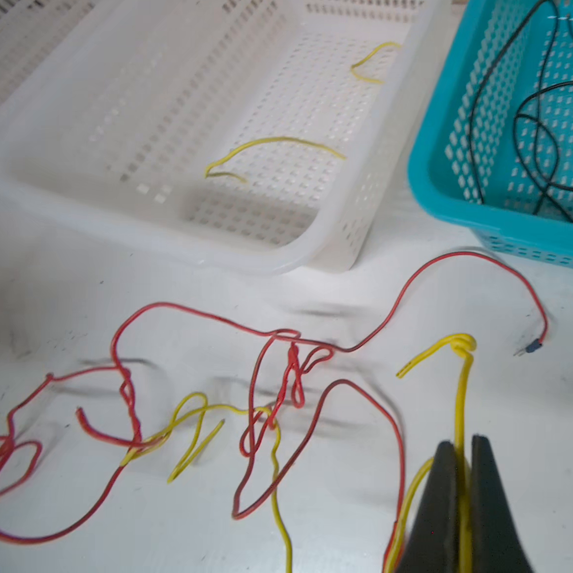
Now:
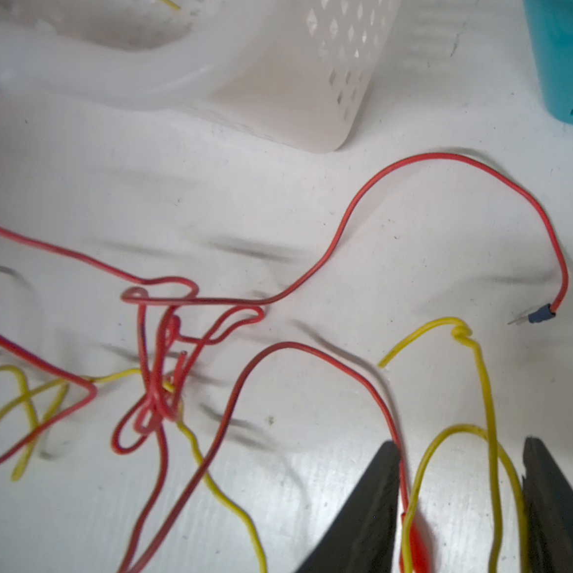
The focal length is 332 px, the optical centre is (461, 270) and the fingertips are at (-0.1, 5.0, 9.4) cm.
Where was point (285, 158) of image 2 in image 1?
[314, 275]
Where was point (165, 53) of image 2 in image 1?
[290, 246]
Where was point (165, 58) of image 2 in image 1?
[290, 249]
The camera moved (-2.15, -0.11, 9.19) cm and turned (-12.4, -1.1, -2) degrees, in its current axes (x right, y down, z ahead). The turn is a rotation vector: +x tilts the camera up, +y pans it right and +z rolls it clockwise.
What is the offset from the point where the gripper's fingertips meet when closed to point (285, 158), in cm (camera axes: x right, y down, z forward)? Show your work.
Match in image 1: (314, 275)
Lens distortion: small, but non-square pixels can throw off triangulation
Depth ≈ 19.1 cm
Right of the camera ≈ -10.2 cm
Down from the camera ≈ -6.1 cm
From the fingertips = (right, down, depth) − fingertips = (-10.2, -6.1, 19.1) − (-0.1, 5.0, 9.4) = (-10.1, -11.1, 9.7) cm
Between the fingers? no
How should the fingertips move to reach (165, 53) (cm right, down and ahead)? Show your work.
Match in image 1: (290, 246)
Lens distortion: small, but non-square pixels can throw off triangulation
Depth ≈ 8.0 cm
Right of the camera ≈ -7.2 cm
Down from the camera ≈ -4.9 cm
From the fingertips = (right, down, depth) − fingertips = (-7.2, -4.9, 8.0) − (-0.1, 5.0, 9.4) = (-7.1, -9.9, -1.4) cm
Between the fingers? no
